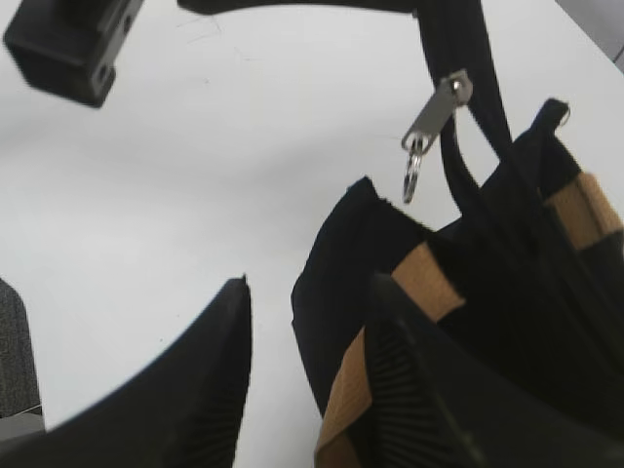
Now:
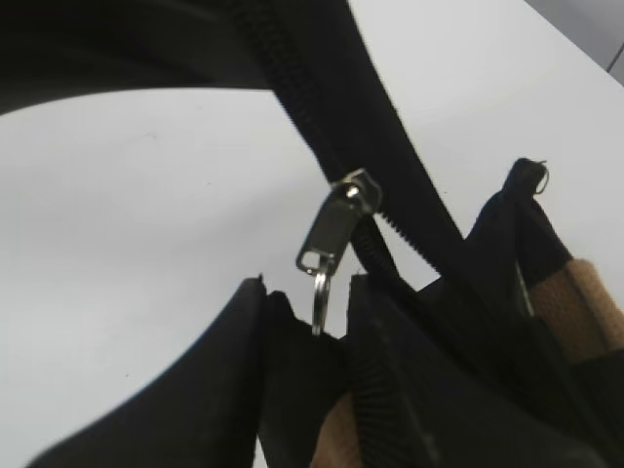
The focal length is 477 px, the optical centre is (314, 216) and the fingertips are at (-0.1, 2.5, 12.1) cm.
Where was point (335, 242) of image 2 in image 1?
[435, 125]
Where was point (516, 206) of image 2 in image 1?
[543, 132]
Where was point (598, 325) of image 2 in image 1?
[596, 218]
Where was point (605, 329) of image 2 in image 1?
[601, 221]
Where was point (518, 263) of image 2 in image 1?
[538, 186]
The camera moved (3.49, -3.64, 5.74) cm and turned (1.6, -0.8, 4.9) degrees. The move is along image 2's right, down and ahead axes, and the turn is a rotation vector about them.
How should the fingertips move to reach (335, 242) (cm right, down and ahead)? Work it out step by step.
Same point in image 1: (435, 125)
Lens distortion: small
With the camera's turn undone = (435, 125) rotated by (-1.6, 0.8, -4.9) degrees = (434, 128)
Disparity in y = 128 − 242 = -114 px
Pixels from centre = 128 − 216 = -88 px
Depth = (focal length × move down − pixels from centre × move ahead) / disparity = (477 × (-3.64) − (-88) × 5.74) / (-114) = (-1736.28 − (-505.12)) / (-114) = -1231.16 / (-114) = 10.8 cm
Right of the camera = (x − centre x) × depth / focal length = (335 − 314) × 10.8 / 477 = 0.5 cm
Down from the camera = (y − centre y) × depth / focal length = (242 − 216) × 10.8 / 477 = 0.6 cm
Offset = (right, down, depth) − fingertips = (0.5, 0.6, 10.8) − (-0.1, 2.5, 12.1) = (0.6, -1.9, -1.3) cm
Between the fingers? no
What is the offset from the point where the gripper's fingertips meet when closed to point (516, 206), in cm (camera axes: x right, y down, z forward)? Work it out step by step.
Same point in image 1: (543, 132)
Lens distortion: small
With the camera's turn undone = (543, 132) rotated by (-1.6, 0.8, -4.9) degrees = (543, 126)
Disparity in y = 126 − 206 = -80 px
Pixels from centre = 126 − 216 = -90 px
Depth = (focal length × move down − pixels from centre × move ahead) / disparity = (477 × (-3.64) − (-90) × 5.74) / (-80) = (-1736.28 − (-516.6)) / (-80) = -1219.68 / (-80) = 15.2 cm
Right of the camera = (x − centre x) × depth / focal length = (516 − 314) × 15.2 / 477 = 6.4 cm
Down from the camera = (y − centre y) × depth / focal length = (206 − 216) × 15.2 / 477 = -0.3 cm
Offset = (right, down, depth) − fingertips = (6.4, -0.3, 15.2) − (-0.1, 2.5, 12.1) = (6.5, -2.8, 3.1) cm
Between the fingers? no
